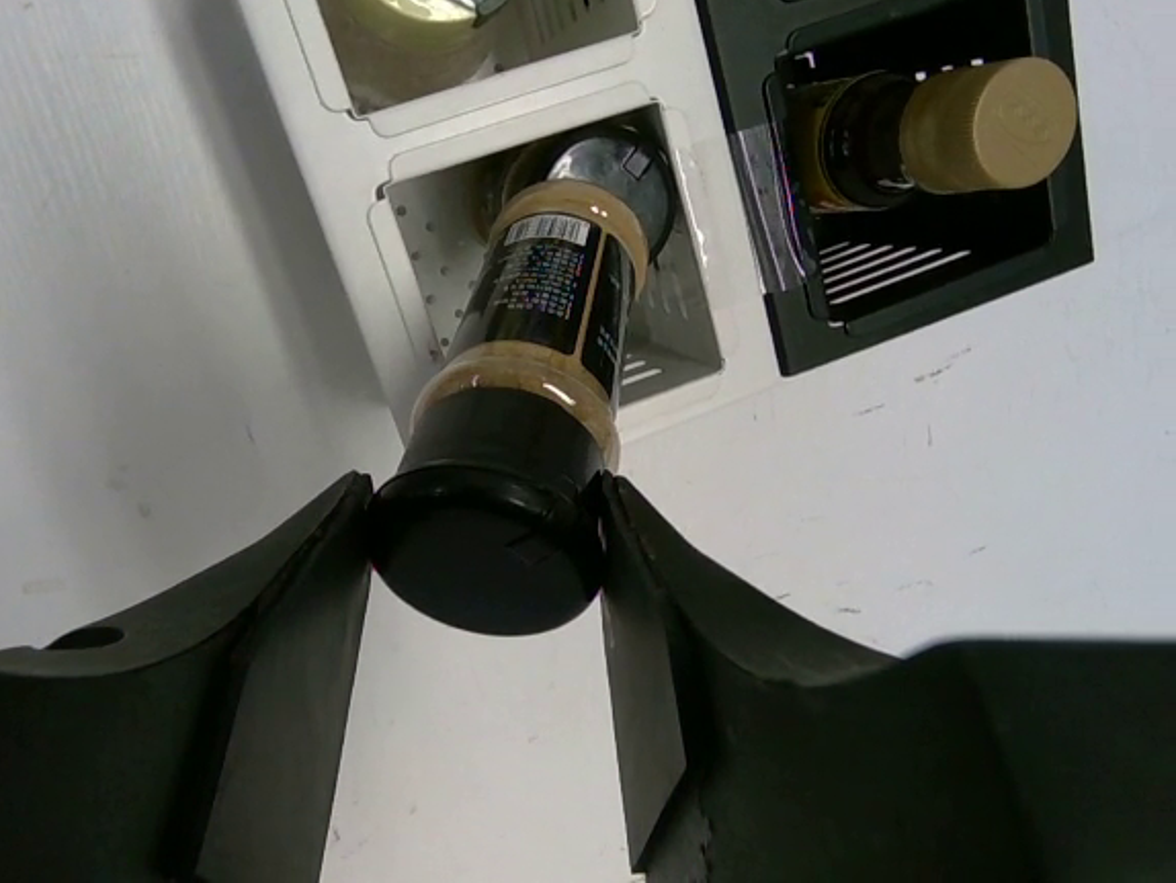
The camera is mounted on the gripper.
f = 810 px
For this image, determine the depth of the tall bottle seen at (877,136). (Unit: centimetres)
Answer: around 20.1 centimetres
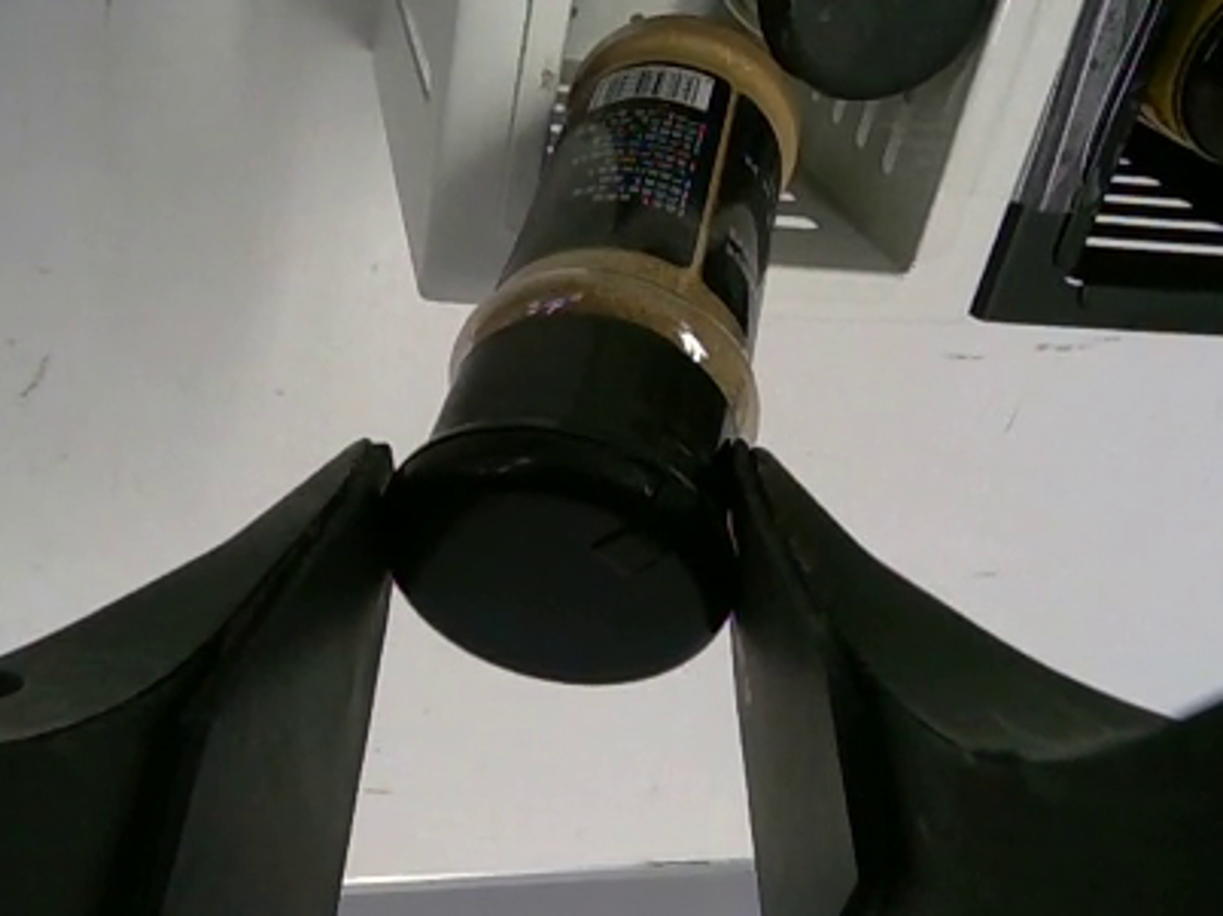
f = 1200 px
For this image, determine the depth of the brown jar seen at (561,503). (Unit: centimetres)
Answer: around 12.9 centimetres
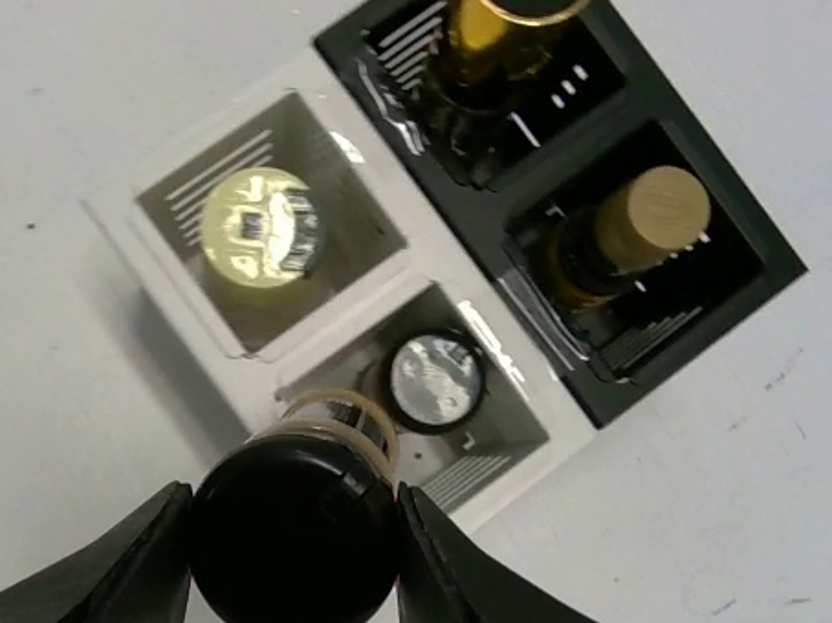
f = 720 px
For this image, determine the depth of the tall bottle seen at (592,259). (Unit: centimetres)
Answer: around 26.1 centimetres
